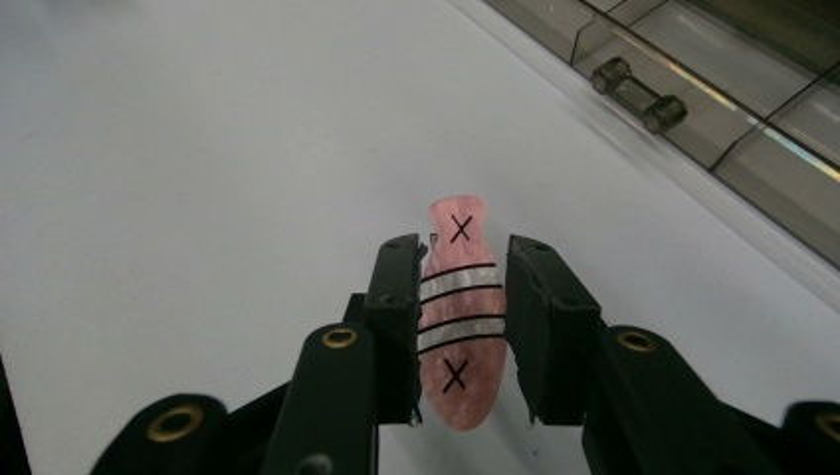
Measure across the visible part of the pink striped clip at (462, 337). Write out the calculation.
Physical size ~ 5.2 cm
Edges: (462, 196), (462, 430)
Size in pixels = 430 - 196 = 234 px
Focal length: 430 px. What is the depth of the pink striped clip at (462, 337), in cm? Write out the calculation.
Depth = focal length * physical size / size in pixels = 430 * 5.2 / 234 = 9.6 cm
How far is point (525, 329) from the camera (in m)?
0.080
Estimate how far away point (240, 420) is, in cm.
6.1
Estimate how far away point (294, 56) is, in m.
0.204
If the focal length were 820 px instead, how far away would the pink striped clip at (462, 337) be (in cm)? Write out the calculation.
Depth = focal length * physical size / size in pixels = 820 * 5.2 / 234 = 18.2 cm
